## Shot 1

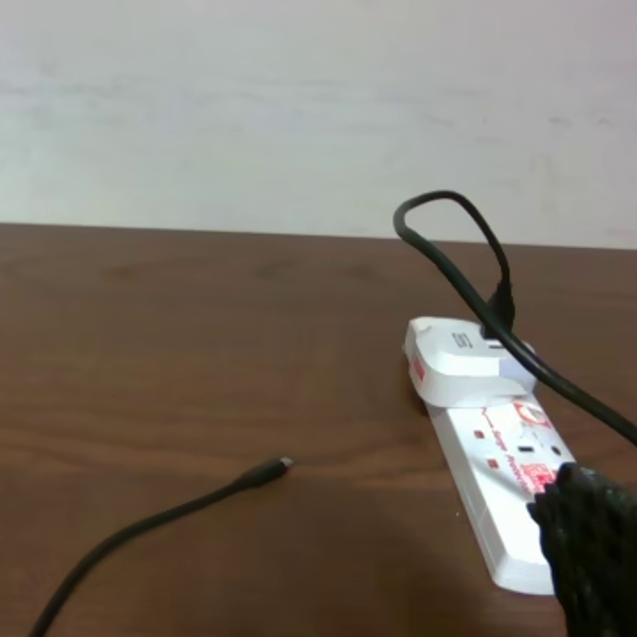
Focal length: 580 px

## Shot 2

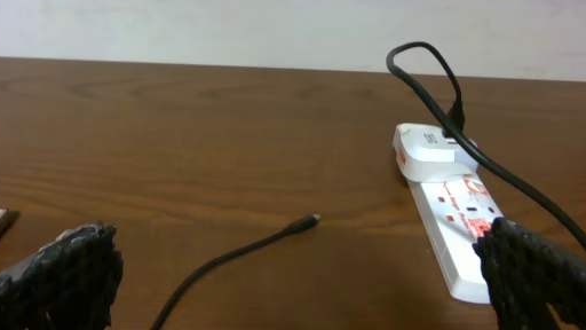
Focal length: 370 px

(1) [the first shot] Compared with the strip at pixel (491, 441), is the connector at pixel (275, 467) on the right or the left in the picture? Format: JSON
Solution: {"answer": "left"}
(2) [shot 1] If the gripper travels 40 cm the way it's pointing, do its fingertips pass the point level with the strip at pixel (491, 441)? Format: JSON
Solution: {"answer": true}
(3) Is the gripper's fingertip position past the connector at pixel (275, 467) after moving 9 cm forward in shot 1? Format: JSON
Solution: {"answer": false}
